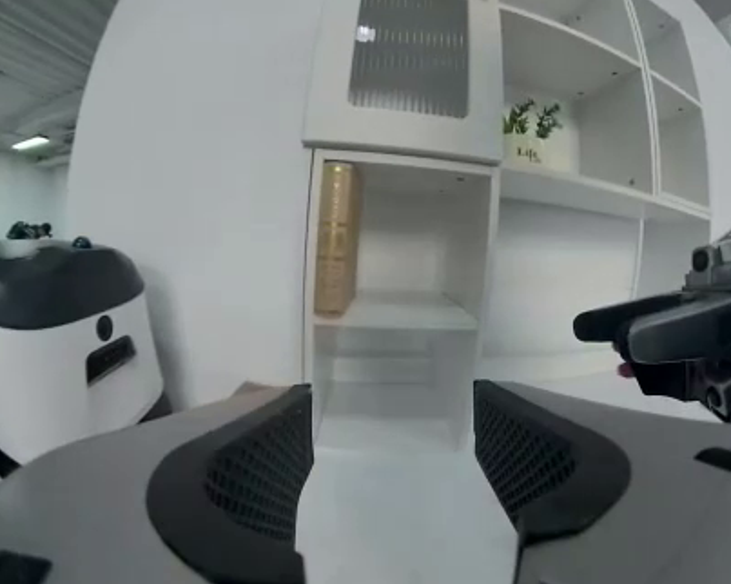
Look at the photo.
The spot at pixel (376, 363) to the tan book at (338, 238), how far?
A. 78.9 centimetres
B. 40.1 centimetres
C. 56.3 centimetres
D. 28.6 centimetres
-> B.
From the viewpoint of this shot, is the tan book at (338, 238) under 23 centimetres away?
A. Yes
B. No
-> B.
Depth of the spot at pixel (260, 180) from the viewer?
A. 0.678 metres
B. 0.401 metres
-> A.
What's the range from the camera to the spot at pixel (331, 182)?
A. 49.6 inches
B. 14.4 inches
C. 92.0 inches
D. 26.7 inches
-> B.
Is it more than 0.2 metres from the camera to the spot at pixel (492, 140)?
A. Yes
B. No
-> A.
